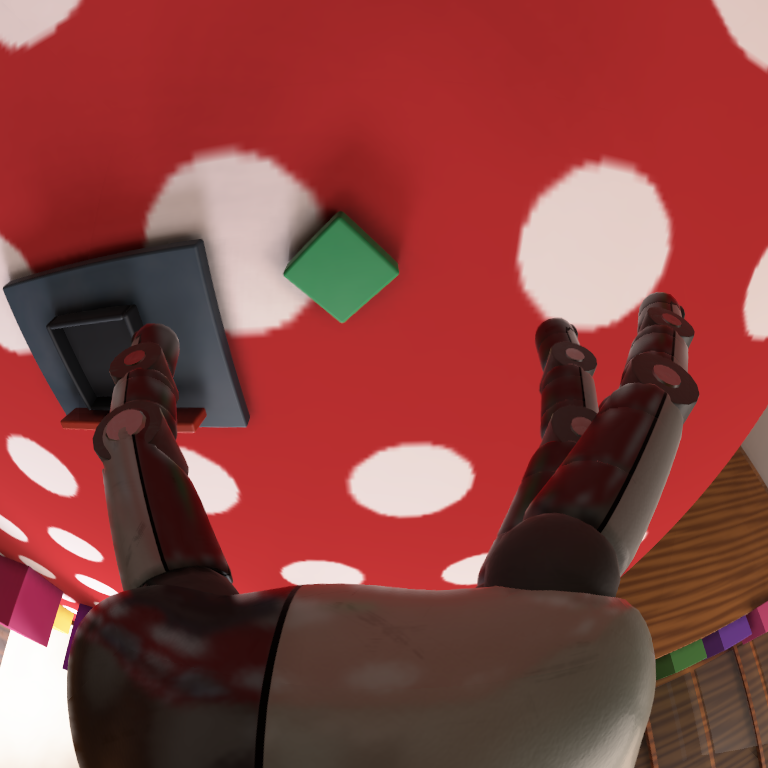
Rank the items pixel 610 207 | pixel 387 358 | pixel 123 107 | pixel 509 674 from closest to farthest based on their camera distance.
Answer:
pixel 509 674 → pixel 123 107 → pixel 610 207 → pixel 387 358

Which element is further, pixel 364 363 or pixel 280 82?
pixel 364 363

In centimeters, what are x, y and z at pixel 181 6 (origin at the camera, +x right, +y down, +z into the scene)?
(-10.0, -18.6, 10.7)

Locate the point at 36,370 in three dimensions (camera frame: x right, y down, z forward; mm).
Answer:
(-303, -12, 243)

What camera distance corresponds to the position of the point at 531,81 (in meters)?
0.143

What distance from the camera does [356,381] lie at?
0.263 metres

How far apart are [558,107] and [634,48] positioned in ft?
0.215

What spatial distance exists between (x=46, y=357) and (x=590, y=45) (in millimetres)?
411

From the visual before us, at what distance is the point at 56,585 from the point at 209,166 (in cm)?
115.0

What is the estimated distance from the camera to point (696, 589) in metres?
1.077

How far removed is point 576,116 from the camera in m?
0.152

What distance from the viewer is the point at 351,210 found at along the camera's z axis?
0.189 m

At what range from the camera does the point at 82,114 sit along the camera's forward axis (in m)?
0.133

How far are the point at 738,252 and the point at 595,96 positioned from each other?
0.561 feet

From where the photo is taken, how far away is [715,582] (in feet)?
3.528

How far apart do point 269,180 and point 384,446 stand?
211 millimetres

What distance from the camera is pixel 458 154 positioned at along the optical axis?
17.0 cm

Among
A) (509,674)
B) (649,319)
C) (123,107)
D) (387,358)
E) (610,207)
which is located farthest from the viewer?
(387,358)

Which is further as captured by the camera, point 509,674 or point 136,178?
point 136,178

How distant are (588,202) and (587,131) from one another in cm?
4.2

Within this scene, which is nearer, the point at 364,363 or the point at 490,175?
the point at 490,175

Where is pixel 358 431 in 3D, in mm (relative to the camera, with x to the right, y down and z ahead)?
(-19, 36, 294)

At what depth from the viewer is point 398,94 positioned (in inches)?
5.91
